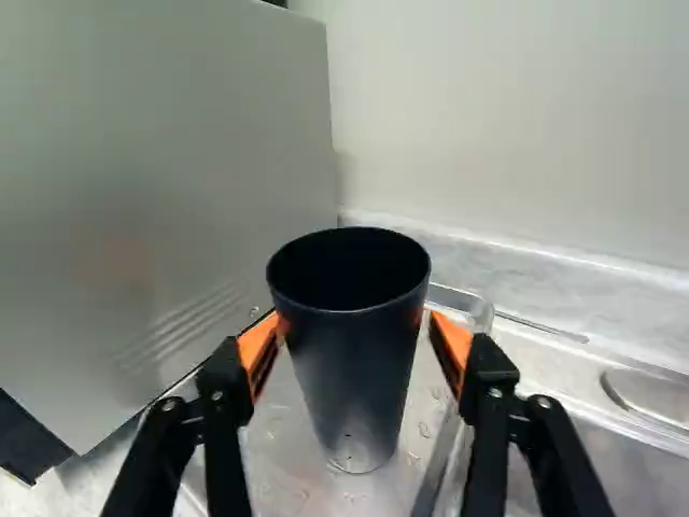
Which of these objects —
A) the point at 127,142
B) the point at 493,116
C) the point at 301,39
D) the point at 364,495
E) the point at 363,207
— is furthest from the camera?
the point at 363,207

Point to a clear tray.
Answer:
[289,469]

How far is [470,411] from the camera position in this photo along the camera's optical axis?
12.0 cm

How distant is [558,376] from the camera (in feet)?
0.875

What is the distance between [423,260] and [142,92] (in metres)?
0.206

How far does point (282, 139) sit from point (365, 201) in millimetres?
188

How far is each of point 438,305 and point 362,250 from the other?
0.225 meters

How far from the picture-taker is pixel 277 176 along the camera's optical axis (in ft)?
0.903

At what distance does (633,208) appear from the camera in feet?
0.867

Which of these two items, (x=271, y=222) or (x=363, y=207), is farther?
(x=363, y=207)

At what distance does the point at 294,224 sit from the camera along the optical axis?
319 mm

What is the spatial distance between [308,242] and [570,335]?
343 millimetres

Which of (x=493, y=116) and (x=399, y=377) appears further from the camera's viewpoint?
(x=493, y=116)

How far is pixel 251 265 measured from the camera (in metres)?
0.277

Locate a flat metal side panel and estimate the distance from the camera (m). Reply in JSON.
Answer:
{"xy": [163, 194], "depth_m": 0.188}

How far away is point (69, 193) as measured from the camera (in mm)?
145

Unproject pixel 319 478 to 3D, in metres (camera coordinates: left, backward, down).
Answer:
(0.026, -0.195, 0.160)

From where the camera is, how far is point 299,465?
203 mm

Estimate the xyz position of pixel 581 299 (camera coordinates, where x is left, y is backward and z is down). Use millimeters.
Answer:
(-272, -303, 37)
